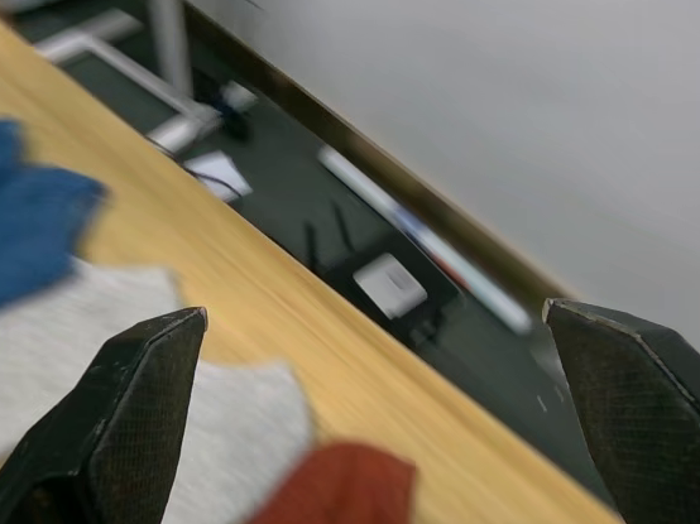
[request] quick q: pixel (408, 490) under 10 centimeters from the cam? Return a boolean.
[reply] False
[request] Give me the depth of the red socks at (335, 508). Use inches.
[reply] Approx. 8.5 inches
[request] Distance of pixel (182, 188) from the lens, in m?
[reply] Approx. 0.317 meters
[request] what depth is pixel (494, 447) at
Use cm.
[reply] Approx. 25.6 centimeters
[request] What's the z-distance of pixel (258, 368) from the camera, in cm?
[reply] Approx. 26.1 centimeters
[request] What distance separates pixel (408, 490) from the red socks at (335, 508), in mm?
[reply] Approx. 36 millimeters
